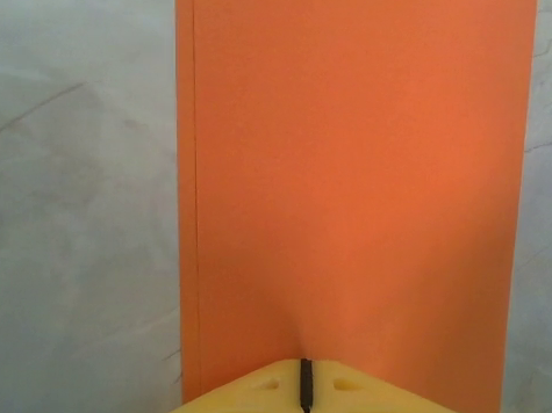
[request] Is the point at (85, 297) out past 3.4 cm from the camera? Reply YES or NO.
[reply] YES.
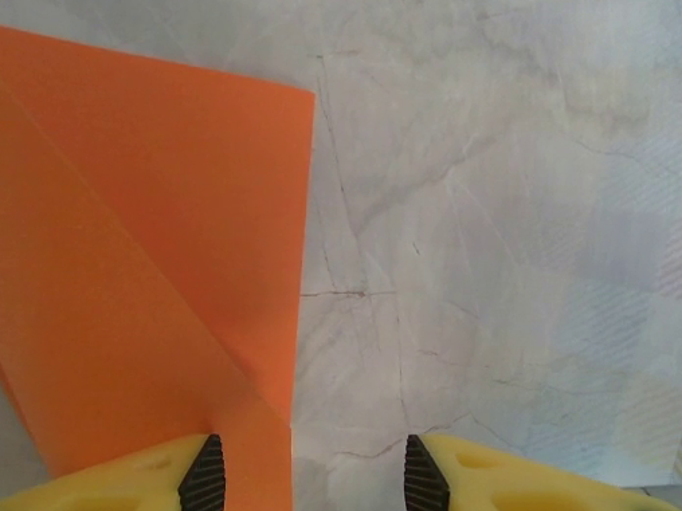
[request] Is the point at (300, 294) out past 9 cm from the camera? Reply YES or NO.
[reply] YES.
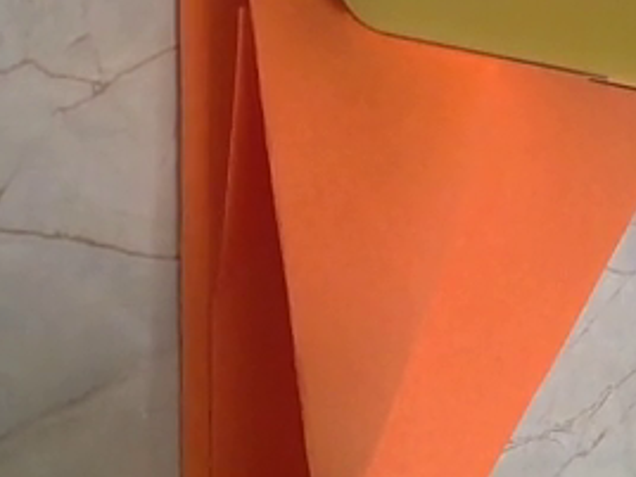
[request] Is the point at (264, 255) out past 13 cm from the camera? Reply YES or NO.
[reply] NO.
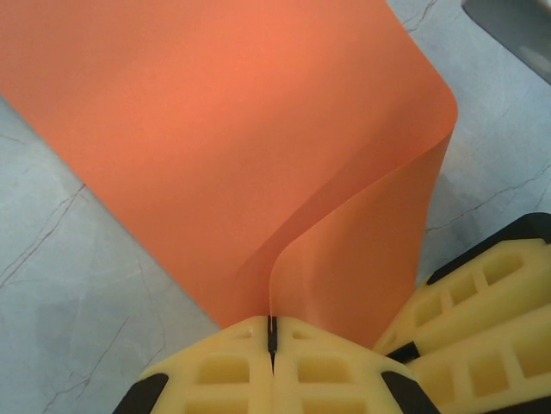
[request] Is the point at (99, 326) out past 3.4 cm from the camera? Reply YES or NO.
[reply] YES.
